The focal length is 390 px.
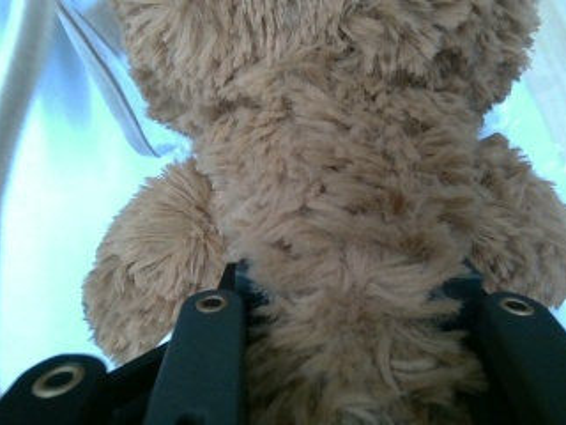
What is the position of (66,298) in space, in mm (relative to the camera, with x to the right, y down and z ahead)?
(-167, 66, 305)

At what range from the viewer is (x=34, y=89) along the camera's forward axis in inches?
13.52

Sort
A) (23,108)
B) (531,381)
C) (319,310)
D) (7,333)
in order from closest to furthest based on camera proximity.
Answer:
(531,381) < (319,310) < (7,333) < (23,108)

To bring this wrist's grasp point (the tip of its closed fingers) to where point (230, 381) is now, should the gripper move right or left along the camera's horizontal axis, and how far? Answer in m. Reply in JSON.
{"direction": "left", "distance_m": 0.022}

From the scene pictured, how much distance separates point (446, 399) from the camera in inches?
2.62

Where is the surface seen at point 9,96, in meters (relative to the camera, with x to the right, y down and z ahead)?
(-0.237, -0.101, 0.344)

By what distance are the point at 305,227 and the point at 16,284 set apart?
12.53 inches

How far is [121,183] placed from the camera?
1.051 ft

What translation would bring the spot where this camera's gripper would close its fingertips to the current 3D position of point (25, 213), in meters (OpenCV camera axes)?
(-0.223, -0.006, 0.210)

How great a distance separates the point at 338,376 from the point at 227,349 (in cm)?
2.1

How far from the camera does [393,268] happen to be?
0.247 feet

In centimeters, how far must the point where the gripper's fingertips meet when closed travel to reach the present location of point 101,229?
25.8

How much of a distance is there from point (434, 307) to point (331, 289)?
2.0 centimetres

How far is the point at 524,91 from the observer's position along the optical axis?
30.2 centimetres

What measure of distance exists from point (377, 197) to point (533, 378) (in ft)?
0.135

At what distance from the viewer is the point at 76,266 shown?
0.309 m

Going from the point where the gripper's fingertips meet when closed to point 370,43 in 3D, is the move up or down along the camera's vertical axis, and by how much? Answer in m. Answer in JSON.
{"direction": "up", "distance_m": 0.044}

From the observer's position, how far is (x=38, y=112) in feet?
1.112

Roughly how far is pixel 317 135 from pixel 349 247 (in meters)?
0.025

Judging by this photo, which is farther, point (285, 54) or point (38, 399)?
point (285, 54)

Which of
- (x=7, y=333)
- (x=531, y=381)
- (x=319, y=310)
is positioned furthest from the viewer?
(x=7, y=333)

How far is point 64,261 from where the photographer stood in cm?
31.1

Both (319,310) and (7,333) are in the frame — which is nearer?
(319,310)

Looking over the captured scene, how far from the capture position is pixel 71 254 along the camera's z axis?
12.28 inches

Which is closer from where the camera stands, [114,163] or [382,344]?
[382,344]

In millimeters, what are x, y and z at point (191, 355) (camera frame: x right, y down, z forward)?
(-14, 22, 60)

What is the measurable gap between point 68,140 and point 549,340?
1.186ft
